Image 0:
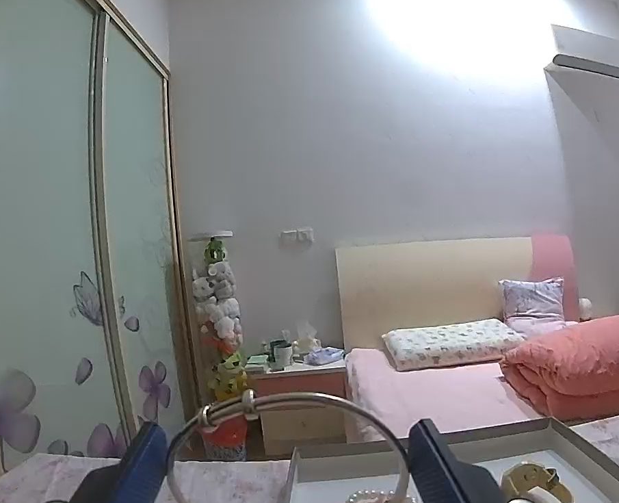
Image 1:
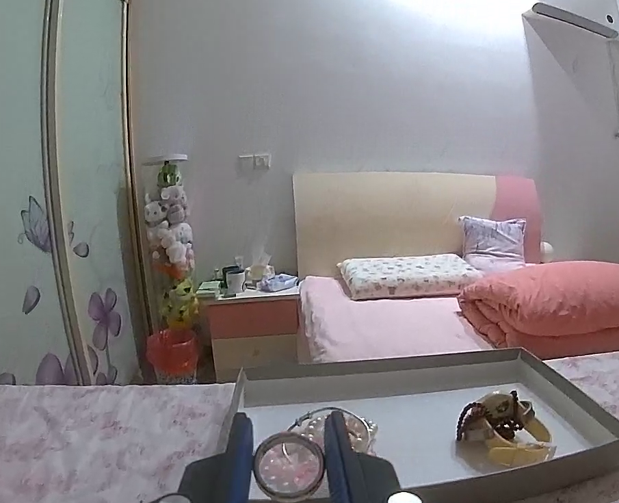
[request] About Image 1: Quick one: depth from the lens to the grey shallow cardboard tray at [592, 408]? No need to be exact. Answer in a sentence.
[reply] The distance from the camera to the grey shallow cardboard tray at [592, 408] comes out to 1 ft.
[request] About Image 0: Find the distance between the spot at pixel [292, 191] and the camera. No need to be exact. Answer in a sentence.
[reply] The distance between the lens and the spot at pixel [292, 191] is 8 ft.
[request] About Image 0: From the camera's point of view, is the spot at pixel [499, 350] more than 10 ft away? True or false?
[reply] False.
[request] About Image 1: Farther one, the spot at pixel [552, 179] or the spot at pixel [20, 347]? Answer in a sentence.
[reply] Seen from the camera, of the spot at pixel [552, 179] and the spot at pixel [20, 347] the further one is the spot at pixel [552, 179].
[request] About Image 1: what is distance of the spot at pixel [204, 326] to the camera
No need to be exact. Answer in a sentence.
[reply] Relative to the camera, the spot at pixel [204, 326] sits at a depth of 7 ft.
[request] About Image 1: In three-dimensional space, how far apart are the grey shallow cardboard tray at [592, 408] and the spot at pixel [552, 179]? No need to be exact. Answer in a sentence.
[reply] Measured point to point, the grey shallow cardboard tray at [592, 408] and the spot at pixel [552, 179] are 8 ft apart.
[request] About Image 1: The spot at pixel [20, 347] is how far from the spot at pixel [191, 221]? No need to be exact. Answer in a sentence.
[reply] The actual distance between the spot at pixel [191, 221] and the spot at pixel [20, 347] is close to 4 ft.
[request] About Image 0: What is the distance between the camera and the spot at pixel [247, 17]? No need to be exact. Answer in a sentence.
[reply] The spot at pixel [247, 17] is at a depth of 8 ft.
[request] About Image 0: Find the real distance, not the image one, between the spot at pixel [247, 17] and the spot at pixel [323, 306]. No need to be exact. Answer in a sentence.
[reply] A string stretched from the spot at pixel [247, 17] to the spot at pixel [323, 306] would measure 6 ft.
